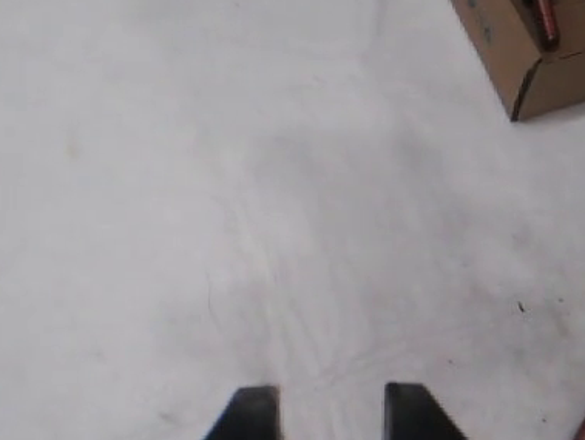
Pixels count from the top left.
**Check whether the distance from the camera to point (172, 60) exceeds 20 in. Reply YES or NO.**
NO

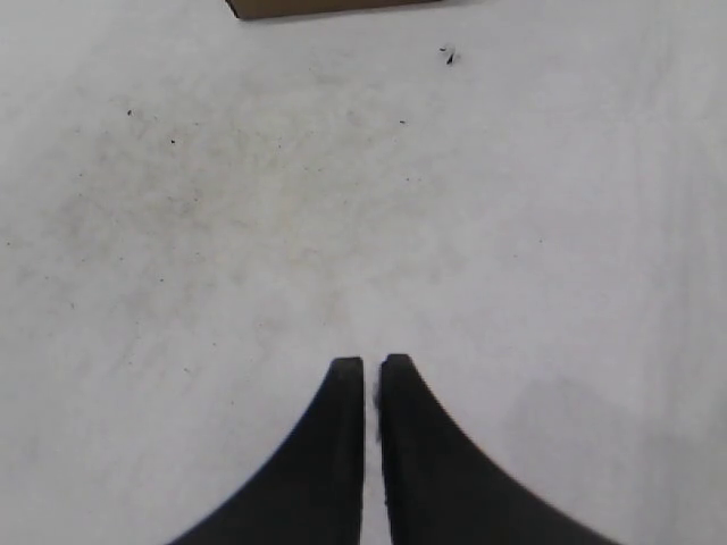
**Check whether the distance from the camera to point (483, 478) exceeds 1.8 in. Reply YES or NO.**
YES

